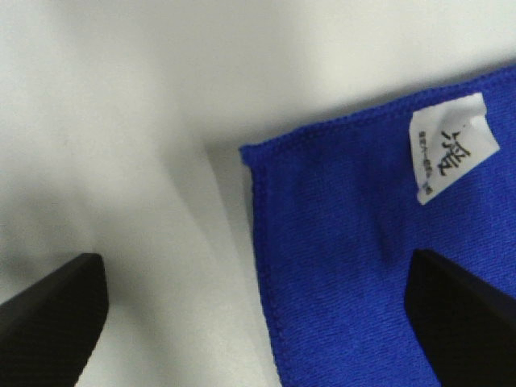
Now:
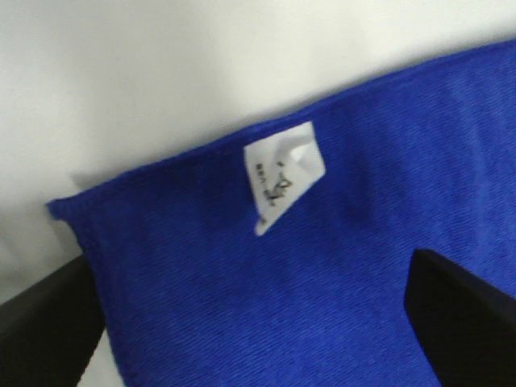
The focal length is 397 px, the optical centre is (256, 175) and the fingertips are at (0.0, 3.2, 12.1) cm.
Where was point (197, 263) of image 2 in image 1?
[346, 223]
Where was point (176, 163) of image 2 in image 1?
[347, 123]
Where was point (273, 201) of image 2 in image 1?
[444, 170]
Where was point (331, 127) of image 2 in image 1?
[500, 101]
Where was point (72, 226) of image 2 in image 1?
[253, 172]
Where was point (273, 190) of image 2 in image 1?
[443, 159]
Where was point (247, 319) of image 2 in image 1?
[387, 286]
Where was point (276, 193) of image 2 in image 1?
[449, 163]
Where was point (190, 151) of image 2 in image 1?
[360, 113]
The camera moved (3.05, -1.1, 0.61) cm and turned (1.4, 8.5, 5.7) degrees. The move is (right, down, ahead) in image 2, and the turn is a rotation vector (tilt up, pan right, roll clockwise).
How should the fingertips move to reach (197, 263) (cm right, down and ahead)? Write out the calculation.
Same point in image 1: (346, 223)
Lens distortion: small
Without the rotation = (346, 223) rotated by (-1.4, -8.5, -5.7) degrees = (291, 226)
Shift in x = 291 - 197 = 94 px
Pixels from centre = 291 - 256 = 35 px
Depth = (focal length * move right - pixels from centre * move ahead) / shift = (397 * 3.05 - 35 * 0.61) / 94 = (1210.85 - 21.35) / 94 = 1189.5 / 94 = 12.7 cm
Right of the camera = (x - centre x) * depth / focal length = (197 - 256) * 12.7 / 397 = -1.9 cm
Down from the camera = (y - centre y) * depth / focal length = (263 - 175) * 12.7 / 397 = 2.8 cm
From the fingertips = (right, down, depth) - fingertips = (-1.9, 2.8, 12.7) - (0.0, 3.2, 12.1) = (-1.9, -0.4, 0.6) cm
If I closed now, would that point be between the fingertips? maybe
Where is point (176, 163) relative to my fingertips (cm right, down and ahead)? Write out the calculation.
Same point in image 1: (347, 123)
Lens distortion: small
Without the rotation = (347, 123) rotated by (-1.4, -8.5, -5.7) degrees = (282, 128)
Shift in x = 282 - 176 = 106 px
Pixels from centre = 282 - 256 = 26 px
Depth = (focal length * move right - pixels from centre * move ahead) / shift = (397 * 3.05 - 26 * 0.61) / 106 = (1210.85 - 15.86) / 106 = 1194.99 / 106 = 11.3 cm
Right of the camera = (x - centre x) * depth / focal length = (176 - 256) * 11.3 / 397 = -2.3 cm
Down from the camera = (y - centre y) * depth / focal length = (163 - 175) * 11.3 / 397 = -0.3 cm
From the fingertips = (right, down, depth) - fingertips = (-2.3, -0.3, 11.3) - (0.0, 3.2, 12.1) = (-2.3, -3.5, -0.8) cm
If I closed now, would that point be between the fingertips? no
